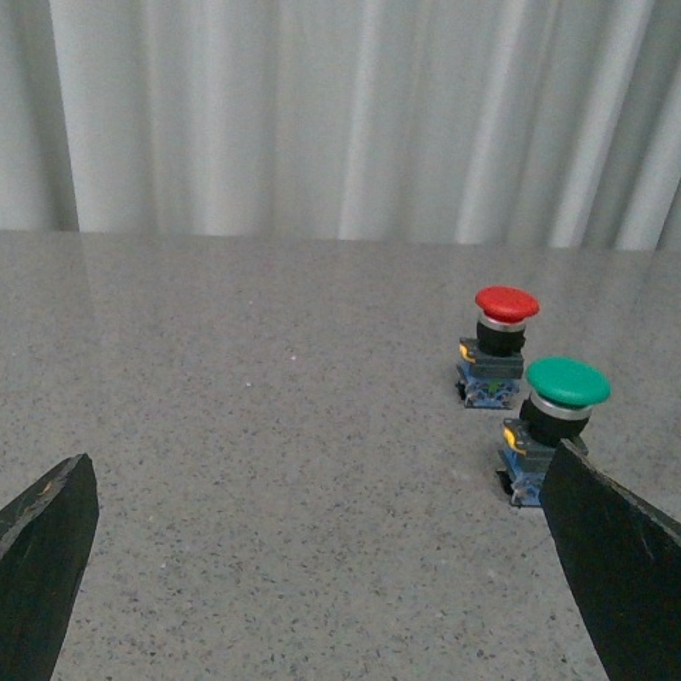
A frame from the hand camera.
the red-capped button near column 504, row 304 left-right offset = 142 millimetres to the right
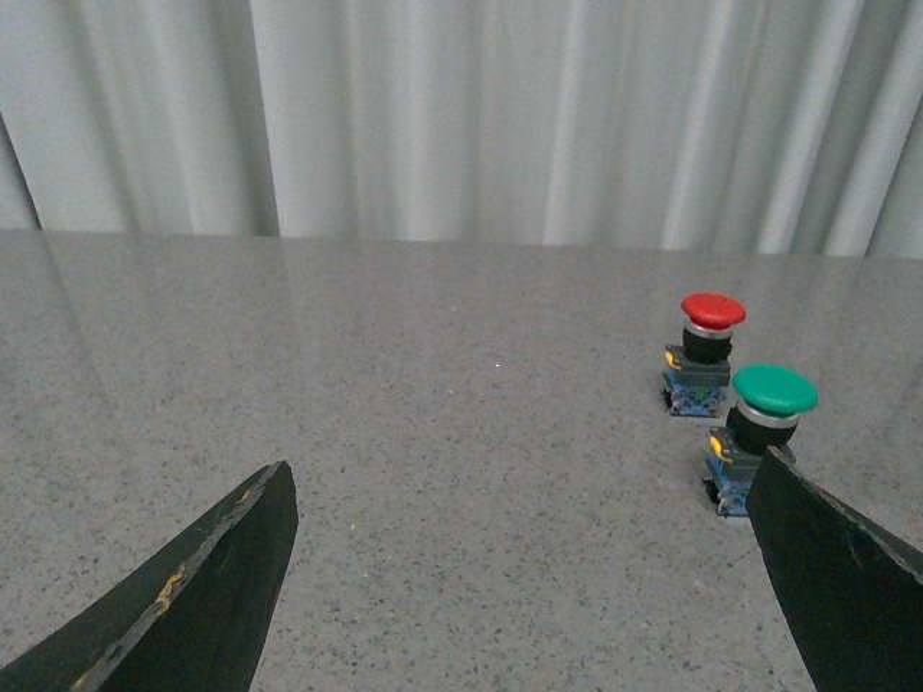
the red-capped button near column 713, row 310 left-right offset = 143 millimetres to the right
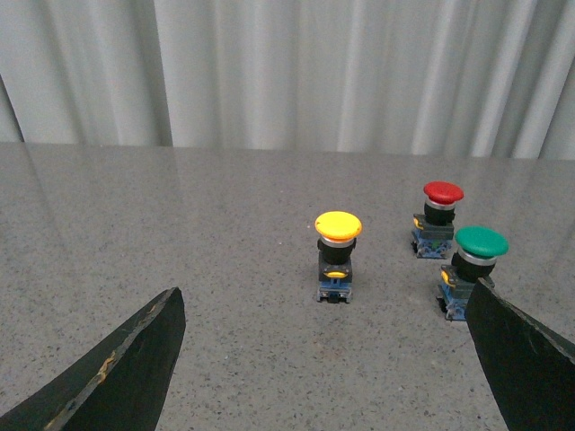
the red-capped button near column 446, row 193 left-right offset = 145 millimetres to the right
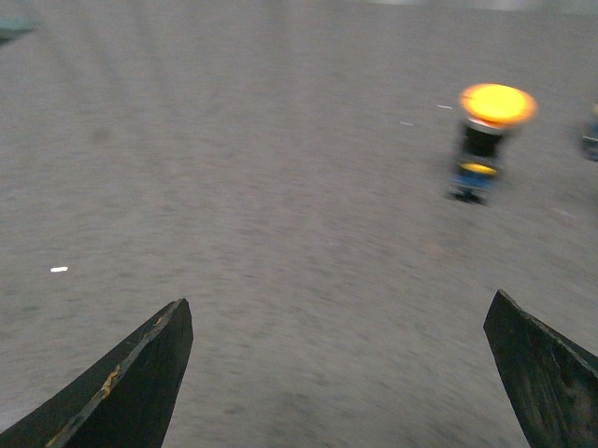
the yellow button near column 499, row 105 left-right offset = 126 millimetres to the right
